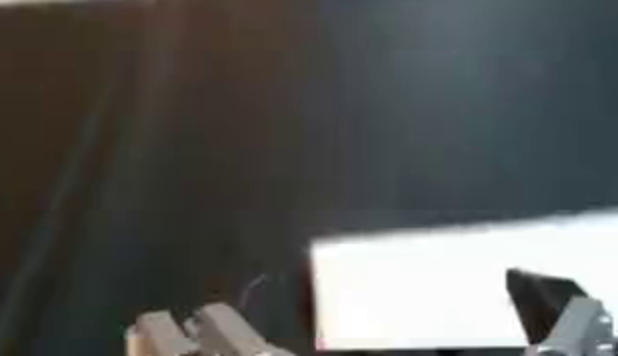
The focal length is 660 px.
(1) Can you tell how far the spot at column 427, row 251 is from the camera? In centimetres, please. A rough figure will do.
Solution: ~34 centimetres
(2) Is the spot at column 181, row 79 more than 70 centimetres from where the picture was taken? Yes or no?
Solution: no
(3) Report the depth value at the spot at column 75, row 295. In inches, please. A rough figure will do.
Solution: ~14 inches
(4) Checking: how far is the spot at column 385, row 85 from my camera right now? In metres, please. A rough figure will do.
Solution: ~0.47 metres
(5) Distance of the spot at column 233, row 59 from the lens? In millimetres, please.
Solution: ~521 millimetres
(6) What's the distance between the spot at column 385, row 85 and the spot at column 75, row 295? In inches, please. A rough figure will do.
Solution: ~10 inches
